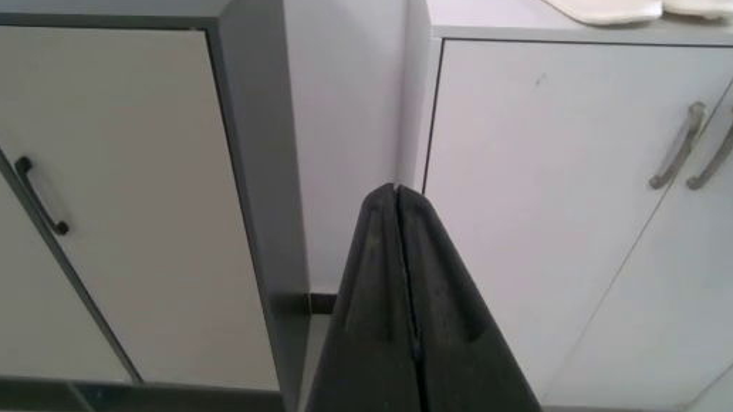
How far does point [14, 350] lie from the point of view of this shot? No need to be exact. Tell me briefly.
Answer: From the viewpoint of this photo, point [14, 350] is 66cm away.
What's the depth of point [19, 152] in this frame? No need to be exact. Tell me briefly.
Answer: From the viewpoint of this photo, point [19, 152] is 43cm away.
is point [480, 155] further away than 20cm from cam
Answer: Yes.
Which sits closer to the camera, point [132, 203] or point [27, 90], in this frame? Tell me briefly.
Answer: Looking at point [132, 203] and point [27, 90], what sits nearer the lens is point [27, 90].
